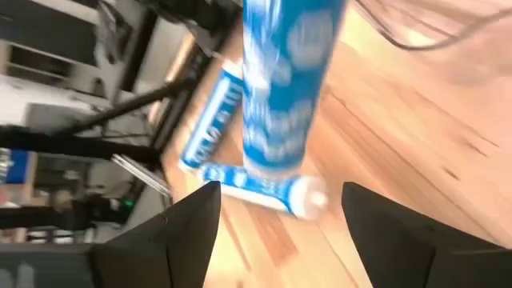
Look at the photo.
How far do the fingertips need to slide left or right to match up with the Lysol wipes canister at (225, 100), in mm? No need to be exact. Tell me briefly. Answer: It's 64 mm to the left.
How much more must the gripper move forward for its fingers to be level with the Lysol wipes canister at (225, 100), in mm? No need to be exact. Tell me briefly. Answer: The Lysol wipes canister at (225, 100): 333 mm.
